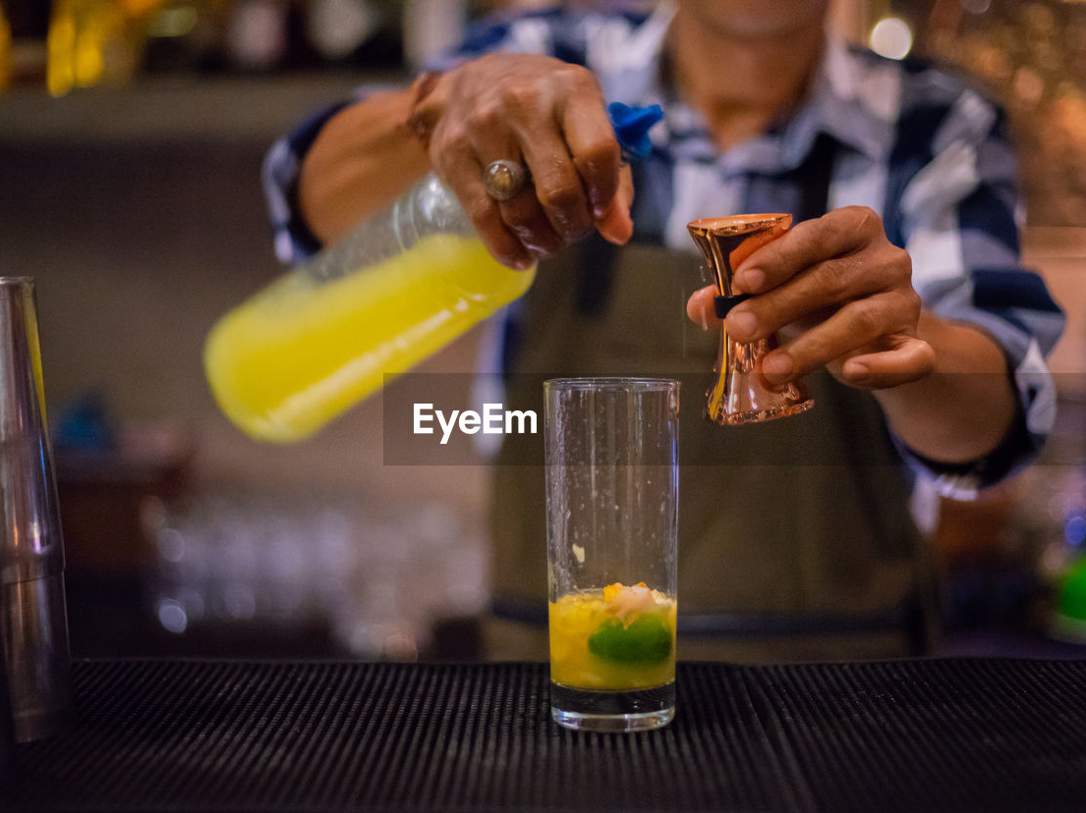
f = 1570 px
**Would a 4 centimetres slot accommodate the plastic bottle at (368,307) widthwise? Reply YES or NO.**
NO

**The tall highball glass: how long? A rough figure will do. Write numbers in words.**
Sixteen centimetres

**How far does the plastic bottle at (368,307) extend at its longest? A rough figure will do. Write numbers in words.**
Twenty-nine centimetres

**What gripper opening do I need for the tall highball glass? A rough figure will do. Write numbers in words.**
Six centimetres

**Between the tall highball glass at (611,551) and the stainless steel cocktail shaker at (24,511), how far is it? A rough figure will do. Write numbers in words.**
Twenty-five centimetres

